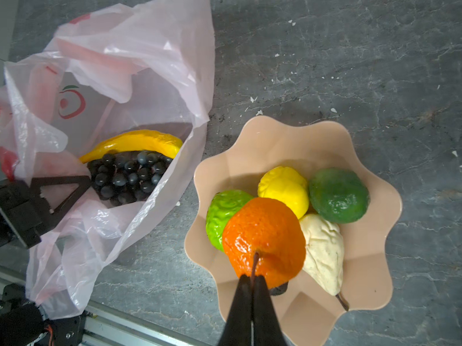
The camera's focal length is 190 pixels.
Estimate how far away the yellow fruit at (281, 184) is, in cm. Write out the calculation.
Actual span ≈ 6.4 cm
Opposite edges: (263, 175), (309, 200)
Span in pixels = √((309 - 263)² + (200 - 175)²) = 52 px
Depth = focal length × actual span / span in pixels = 190 × 6.4 / 52 = 23.4 cm
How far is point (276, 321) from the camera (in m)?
0.06
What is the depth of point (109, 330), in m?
0.34
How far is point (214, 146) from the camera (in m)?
0.33
